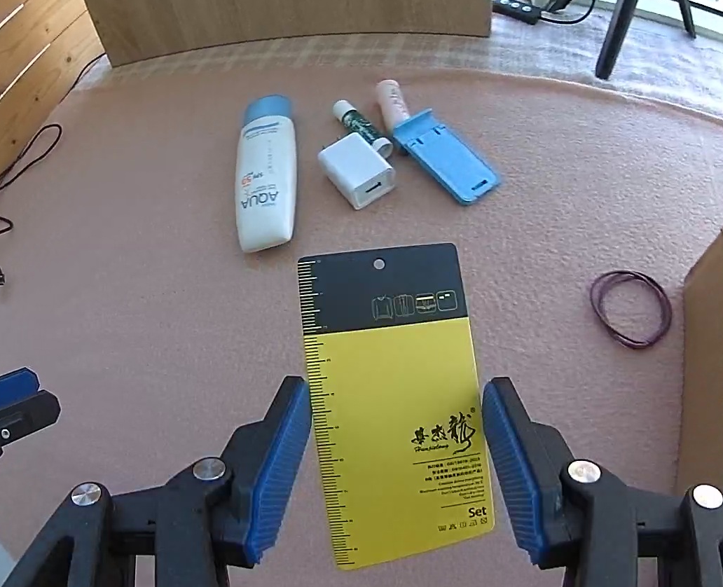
**Question:** Along the viewing direction, how far away is the spot at (491, 337)? (in metres) Digits only.
**Answer:** 0.233

**Question:** How far back from the lens is the spot at (122, 143)? (in metres) Digits only.
**Answer:** 0.404

**Question:** depth from camera for the spot at (576, 24)
(in metres) Digits only.
**Answer:** 0.349

